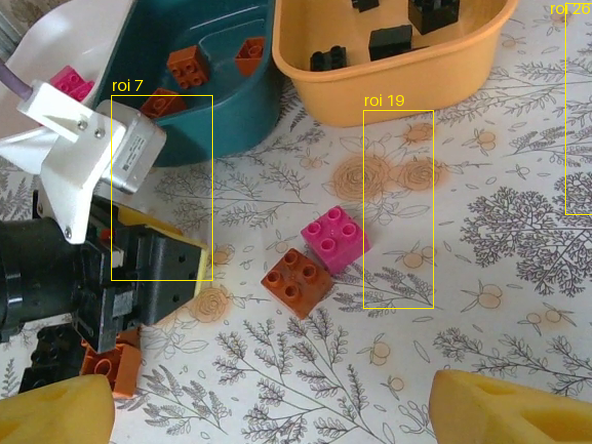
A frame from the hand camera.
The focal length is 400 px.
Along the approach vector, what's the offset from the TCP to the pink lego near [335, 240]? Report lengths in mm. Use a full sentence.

Along the gripper's pointing direction, the pink lego near [335, 240] lies ahead of the fingertips by 160 mm.

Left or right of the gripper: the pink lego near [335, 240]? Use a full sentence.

Horizontally, the pink lego near [335, 240] is offset from the gripper to the right.

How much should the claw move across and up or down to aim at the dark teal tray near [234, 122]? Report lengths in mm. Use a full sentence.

The planar move that aligns the end effector with the dark teal tray near [234, 122] is 24 mm to the left and 23 mm up.

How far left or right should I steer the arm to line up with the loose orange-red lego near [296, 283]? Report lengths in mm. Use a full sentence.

The TCP must translate sideways to align with the loose orange-red lego near [296, 283], by 19 mm to the right.

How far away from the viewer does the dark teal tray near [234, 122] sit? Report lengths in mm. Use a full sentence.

The estimated depth of the dark teal tray near [234, 122] from the camera is 311 mm.

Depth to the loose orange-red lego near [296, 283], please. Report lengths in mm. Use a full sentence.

Seen from the camera, the loose orange-red lego near [296, 283] lies at a depth of 248 mm.

